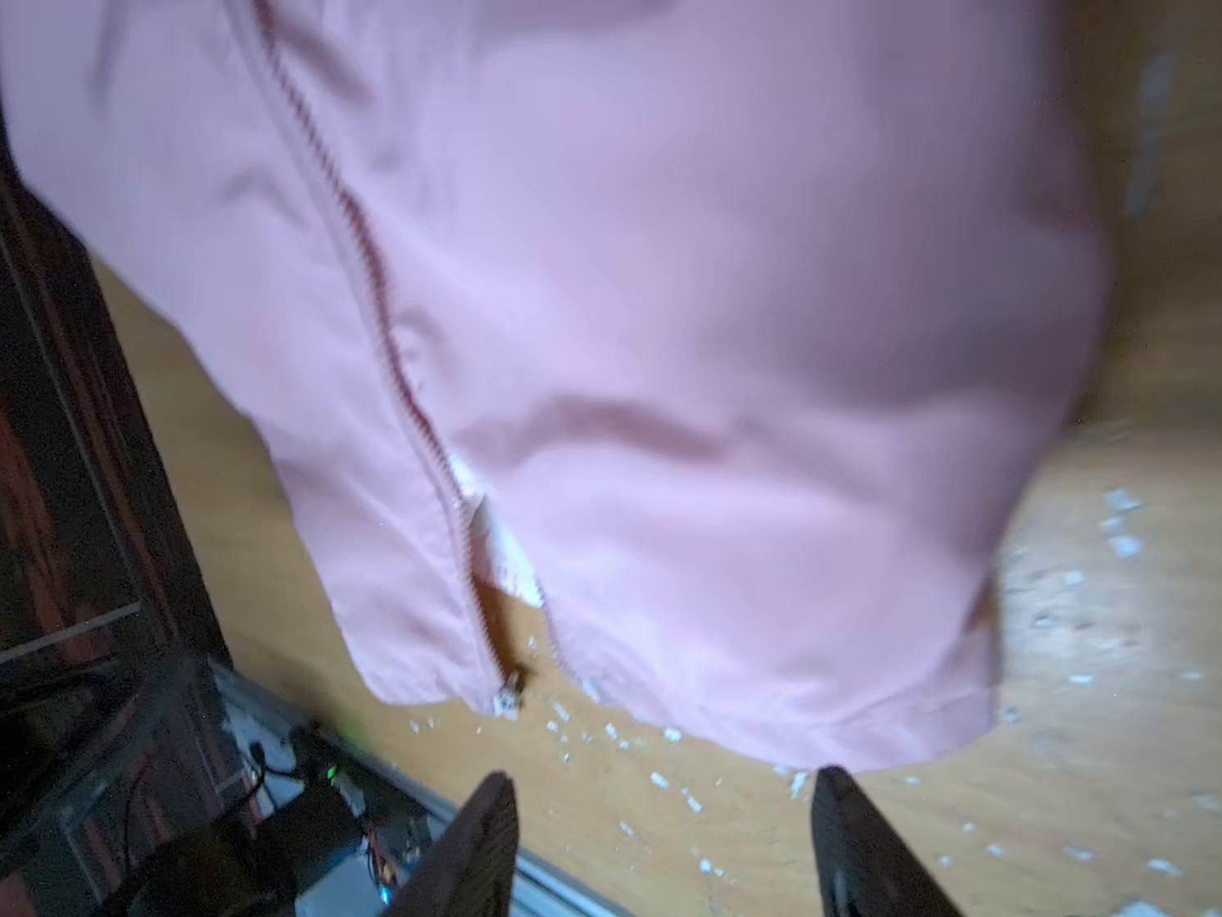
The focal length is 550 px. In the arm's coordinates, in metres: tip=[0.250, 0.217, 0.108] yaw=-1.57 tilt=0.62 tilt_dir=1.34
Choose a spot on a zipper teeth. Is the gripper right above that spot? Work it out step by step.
Zipper teeth: at (513, 681)
Spot straight below the gripper: (795, 614)
Offset right in the picture: about -0.156 m
Offset up in the picture: about -0.107 m
Picture right, in the arm's axes = (cos(yaw), sin(yaw)) = (cos(-1.57), sin(-1.57)) = (0.001, -1.000)
Picture up, in the arm's axes = (-sin(yaw), cos(yaw)) = (1.000, 0.001)
Move = offset right * picture right + offset up * picture up = -0.156 * (0.001, -1.000) + (-0.107) * (1.000, 0.001) = (-0.107, 0.156) m
Goal = tip + move = (0.250, 0.217) + (-0.107, 0.156) = (0.143, 0.373) m
Distance to move = sqrt((-0.107)^2 + 0.156^2) = 0.189 m
Lined up (within 0.02 m)? 0.189 >= 0.02, so no
